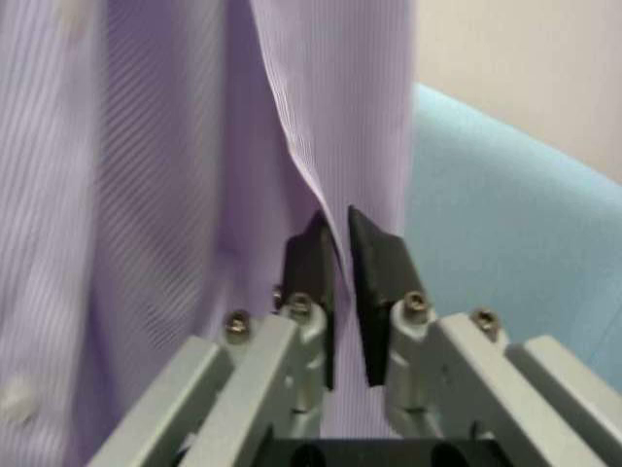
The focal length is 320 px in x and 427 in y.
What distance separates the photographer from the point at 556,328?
1.493ft

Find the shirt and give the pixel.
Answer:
(166, 146)

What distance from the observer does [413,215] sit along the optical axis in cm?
47.5

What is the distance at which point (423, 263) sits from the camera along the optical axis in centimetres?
48.4
